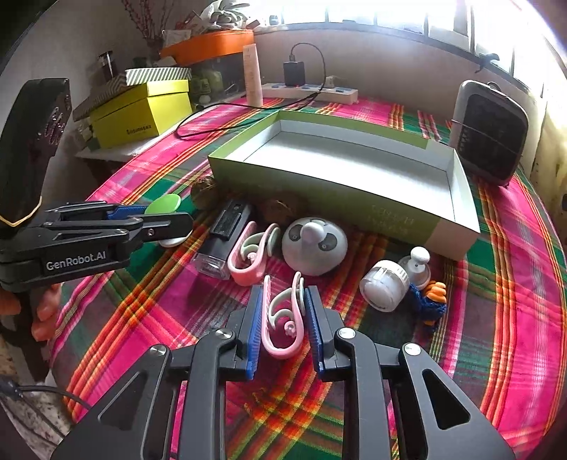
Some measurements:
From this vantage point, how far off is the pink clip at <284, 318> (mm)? I'd estimate 113 millimeters.
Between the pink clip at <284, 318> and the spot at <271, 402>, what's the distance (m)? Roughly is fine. Straight line: 0.05 meters.
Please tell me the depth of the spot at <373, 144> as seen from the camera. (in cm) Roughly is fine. I'd say 24 centimeters.
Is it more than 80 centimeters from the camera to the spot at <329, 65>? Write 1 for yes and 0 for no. 0
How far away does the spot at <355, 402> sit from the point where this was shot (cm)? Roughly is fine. That's 5 centimeters.
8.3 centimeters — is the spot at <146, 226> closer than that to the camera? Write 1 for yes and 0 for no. 0
